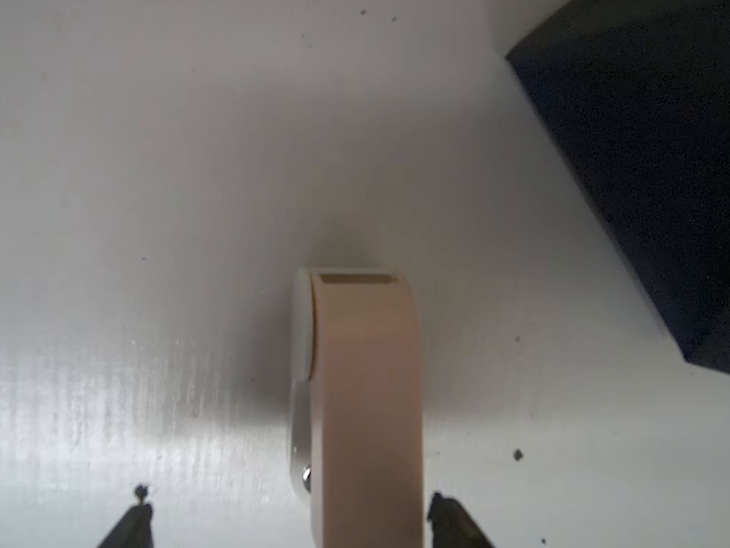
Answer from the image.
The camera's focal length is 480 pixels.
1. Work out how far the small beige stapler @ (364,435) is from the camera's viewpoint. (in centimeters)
I'd estimate 10 cm.
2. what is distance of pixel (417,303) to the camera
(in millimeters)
Roughly 145 mm.
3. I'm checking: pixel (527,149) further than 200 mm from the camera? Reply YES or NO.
NO
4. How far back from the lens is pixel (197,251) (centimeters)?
I'd estimate 12 cm.
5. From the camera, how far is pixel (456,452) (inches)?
I'd estimate 6 in.
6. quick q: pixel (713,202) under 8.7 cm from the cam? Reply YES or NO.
NO
